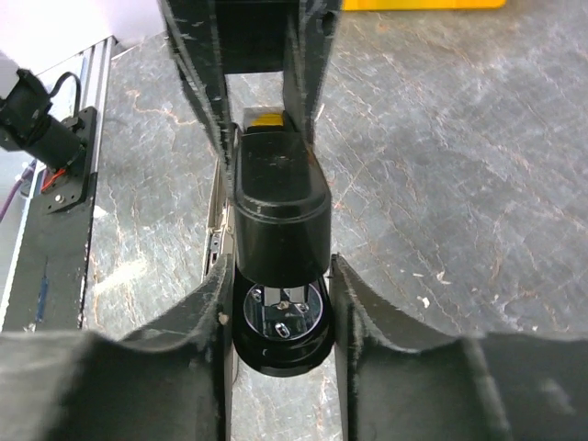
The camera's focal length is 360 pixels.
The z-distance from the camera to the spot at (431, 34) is 41.9 centimeters.
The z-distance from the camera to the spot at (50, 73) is 72.4 centimeters.
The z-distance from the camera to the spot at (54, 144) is 49.5 centimeters.
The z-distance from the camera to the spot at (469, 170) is 32.5 centimeters.
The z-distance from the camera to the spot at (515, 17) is 38.8 centimeters.
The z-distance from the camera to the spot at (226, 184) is 17.5 centimeters.
